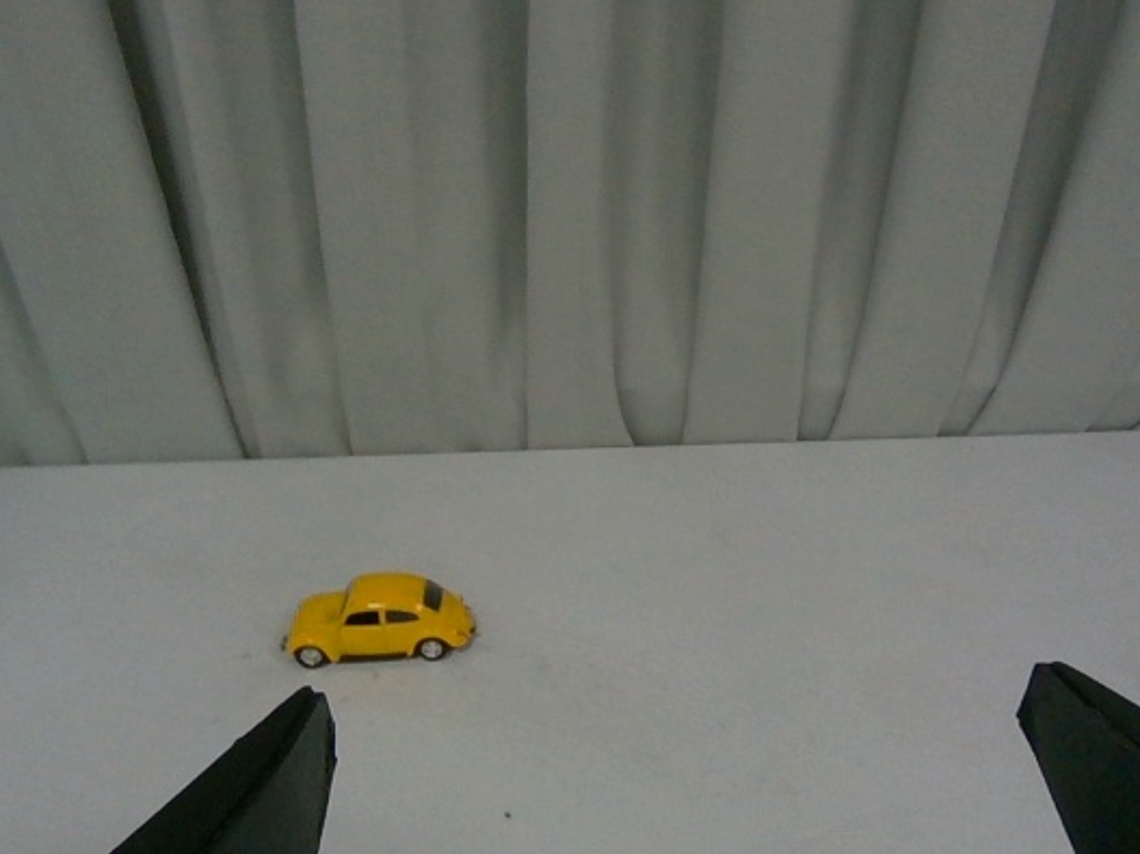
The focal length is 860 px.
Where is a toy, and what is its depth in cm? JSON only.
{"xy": [390, 615], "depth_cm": 46.0}
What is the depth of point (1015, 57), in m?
0.52
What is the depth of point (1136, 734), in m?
0.08
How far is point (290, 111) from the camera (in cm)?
53.8
